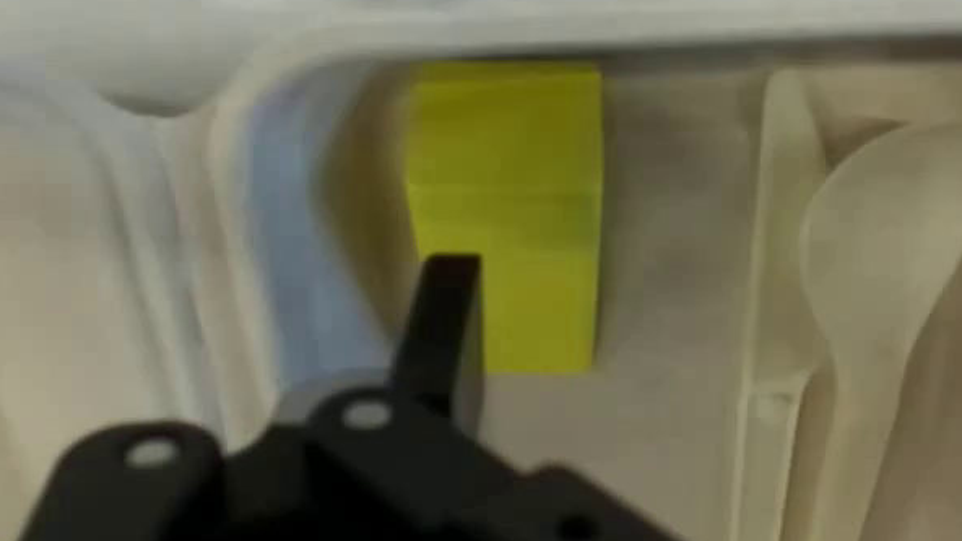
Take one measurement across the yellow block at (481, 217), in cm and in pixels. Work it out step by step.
Actual span ≈ 3.0 cm
Edge pixels: (411, 217), (600, 217)
Apparent span = 600 − 411 = 189 px
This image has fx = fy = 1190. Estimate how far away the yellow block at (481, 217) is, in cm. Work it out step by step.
Distance from the camera = focal length × actual span ÷ apparent span = 1190 × 3.0 ÷ 189 = 18.9 cm
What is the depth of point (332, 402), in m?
0.116
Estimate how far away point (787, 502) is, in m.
0.245
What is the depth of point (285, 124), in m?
0.173
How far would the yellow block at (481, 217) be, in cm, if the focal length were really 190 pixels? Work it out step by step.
Distance from the camera = focal length × actual span ÷ apparent span = 190 × 3.0 ÷ 189 = 3.0 cm
